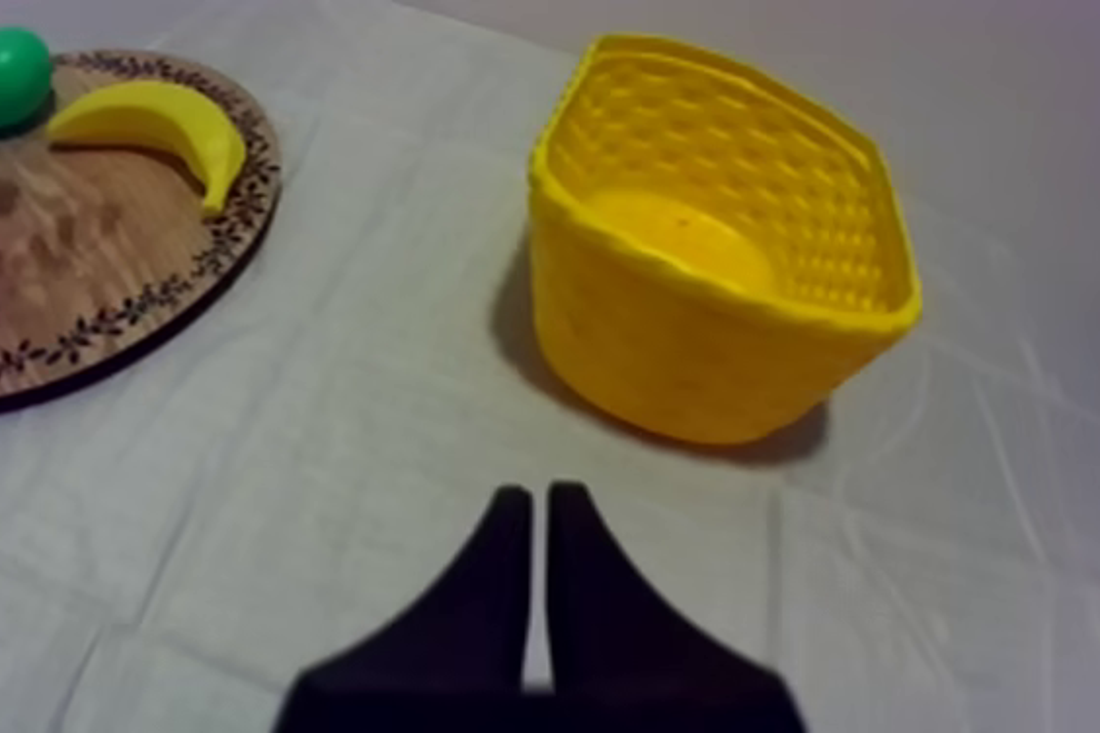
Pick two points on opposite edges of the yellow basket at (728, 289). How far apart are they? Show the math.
Actual size ≈ 15.5 cm
Edge pixels: (532, 161), (882, 348)
Size in pixels = √((882 - 532)² + (348 - 161)²) = 397 px
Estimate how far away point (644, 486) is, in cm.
32.8
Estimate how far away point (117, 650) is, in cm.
21.3
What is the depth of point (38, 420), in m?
0.255
